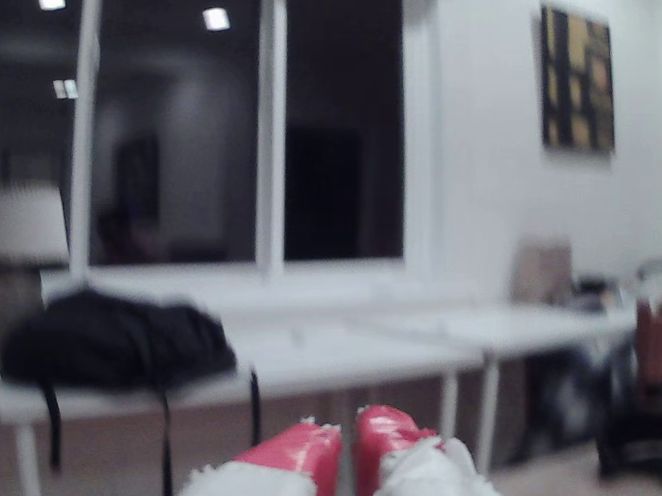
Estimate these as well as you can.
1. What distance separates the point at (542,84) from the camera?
279.5cm
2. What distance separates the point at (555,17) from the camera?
284.3cm
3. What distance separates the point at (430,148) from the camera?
249.8cm
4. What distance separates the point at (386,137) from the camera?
247.0cm
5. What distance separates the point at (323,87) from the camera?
234.9cm
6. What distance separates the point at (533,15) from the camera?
276.7cm
